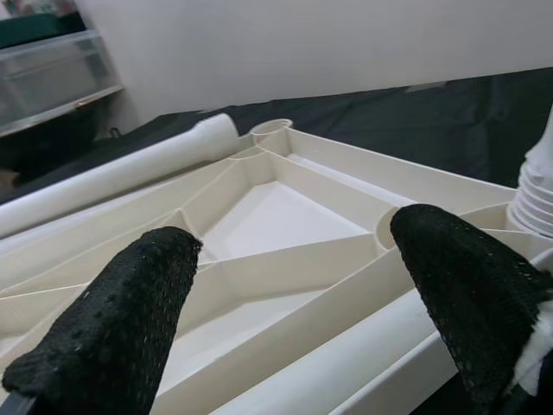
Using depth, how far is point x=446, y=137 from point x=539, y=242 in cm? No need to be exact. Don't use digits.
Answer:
twenty-four centimetres
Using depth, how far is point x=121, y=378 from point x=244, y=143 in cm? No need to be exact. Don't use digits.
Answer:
thirty-eight centimetres
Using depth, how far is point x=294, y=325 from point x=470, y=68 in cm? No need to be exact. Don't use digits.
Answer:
fifty-five centimetres
